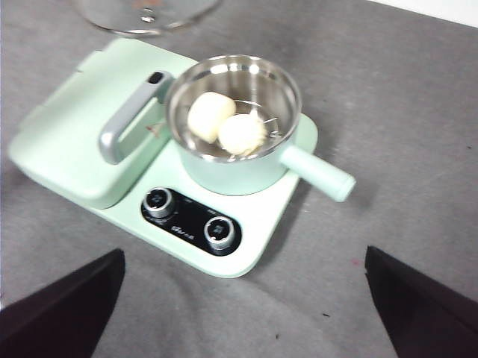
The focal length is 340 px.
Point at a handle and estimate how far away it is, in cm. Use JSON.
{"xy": [158, 82], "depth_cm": 43.1}
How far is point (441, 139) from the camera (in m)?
0.52
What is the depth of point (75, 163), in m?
0.41
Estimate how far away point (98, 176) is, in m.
0.40
